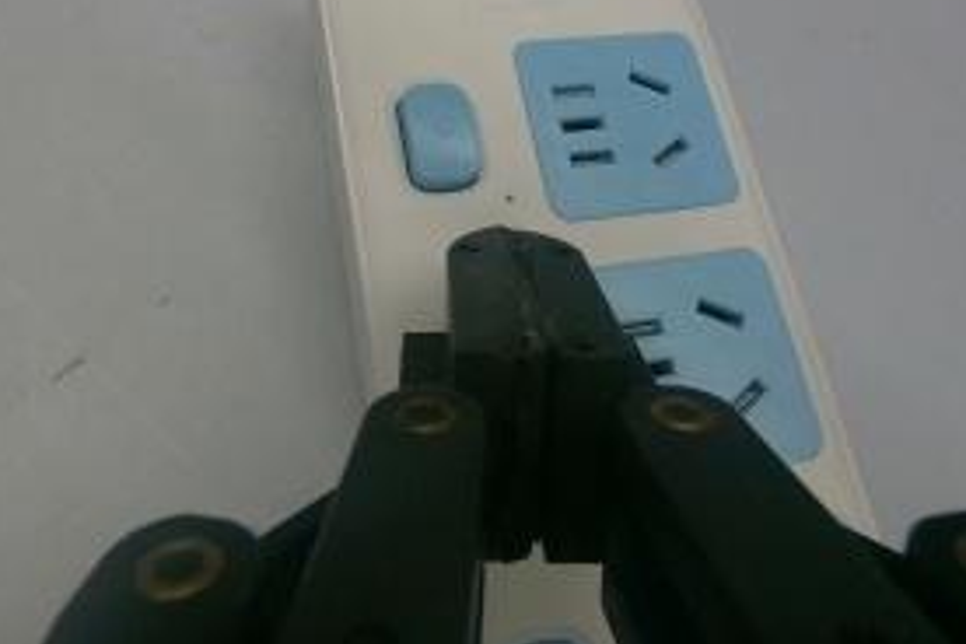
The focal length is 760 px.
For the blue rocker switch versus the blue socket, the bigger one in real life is the blue socket.
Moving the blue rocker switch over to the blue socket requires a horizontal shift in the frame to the right.
